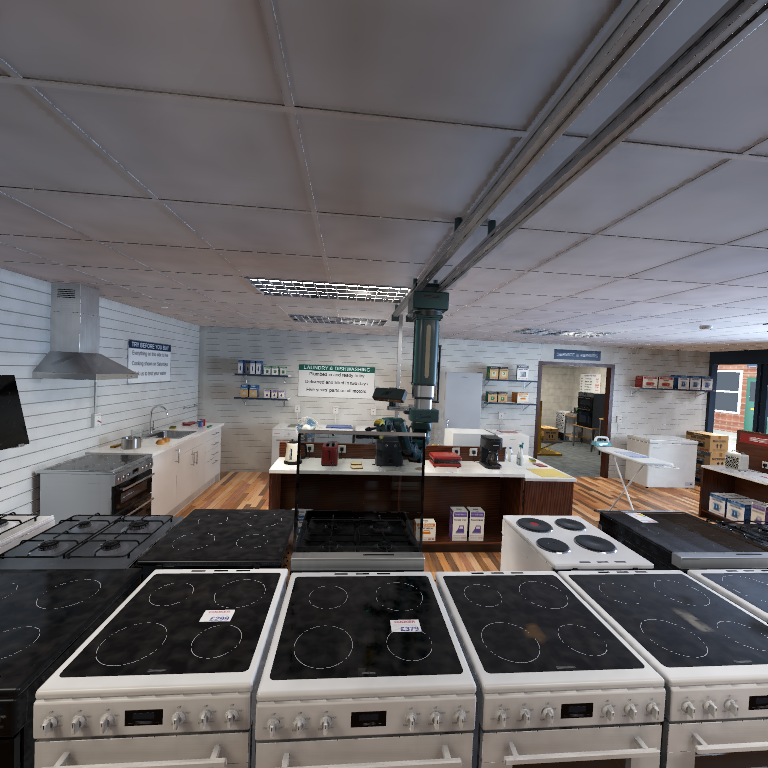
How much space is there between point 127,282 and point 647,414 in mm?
8184

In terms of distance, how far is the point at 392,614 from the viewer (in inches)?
52.11

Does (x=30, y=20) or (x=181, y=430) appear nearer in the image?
(x=30, y=20)

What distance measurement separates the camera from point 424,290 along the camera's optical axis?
2.412 meters

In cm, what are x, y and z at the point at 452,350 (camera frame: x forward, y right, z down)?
(661.4, 121.4, -59.4)

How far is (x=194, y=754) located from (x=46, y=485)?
9.851ft

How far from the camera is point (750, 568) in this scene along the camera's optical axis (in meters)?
1.826

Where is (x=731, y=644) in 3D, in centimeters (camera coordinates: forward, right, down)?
(124.4, 115.8, 86.8)

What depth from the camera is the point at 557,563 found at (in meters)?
1.740

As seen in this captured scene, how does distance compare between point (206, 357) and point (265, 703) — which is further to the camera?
point (206, 357)

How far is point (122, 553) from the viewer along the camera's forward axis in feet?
5.636

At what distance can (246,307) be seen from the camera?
4044 mm

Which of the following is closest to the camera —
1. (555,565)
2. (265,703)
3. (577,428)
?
(265,703)

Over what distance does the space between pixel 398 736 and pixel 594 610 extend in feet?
2.844

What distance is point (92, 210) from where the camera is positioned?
157.7 centimetres

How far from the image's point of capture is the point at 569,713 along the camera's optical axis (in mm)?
1053

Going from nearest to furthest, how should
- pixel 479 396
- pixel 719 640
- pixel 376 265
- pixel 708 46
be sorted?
pixel 708 46, pixel 719 640, pixel 376 265, pixel 479 396

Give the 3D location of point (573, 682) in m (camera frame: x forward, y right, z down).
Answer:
(1.064, 0.540, 0.851)

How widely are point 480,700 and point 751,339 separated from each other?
6.205 metres

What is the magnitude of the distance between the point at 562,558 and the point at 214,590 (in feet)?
5.077

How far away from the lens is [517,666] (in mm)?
1110

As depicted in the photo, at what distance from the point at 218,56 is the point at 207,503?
5.050 metres
